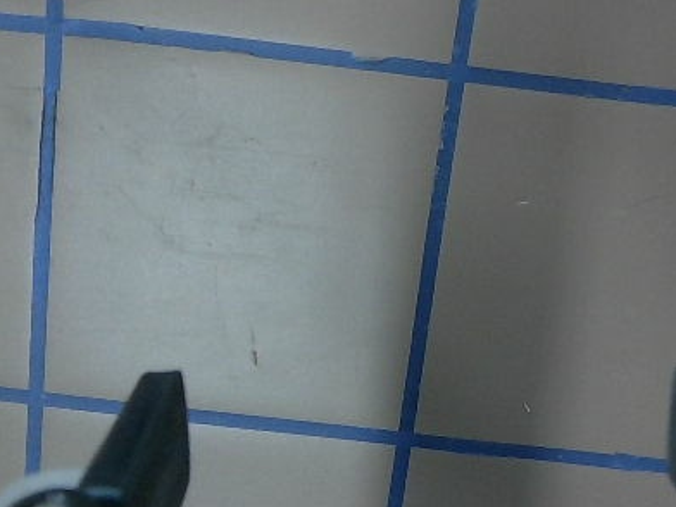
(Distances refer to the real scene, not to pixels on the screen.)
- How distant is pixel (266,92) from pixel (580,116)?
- Around 18.7 cm
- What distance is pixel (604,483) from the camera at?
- Around 53.6 cm
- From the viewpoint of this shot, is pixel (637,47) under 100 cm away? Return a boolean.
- True
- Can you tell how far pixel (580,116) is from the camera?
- Around 47.1 cm
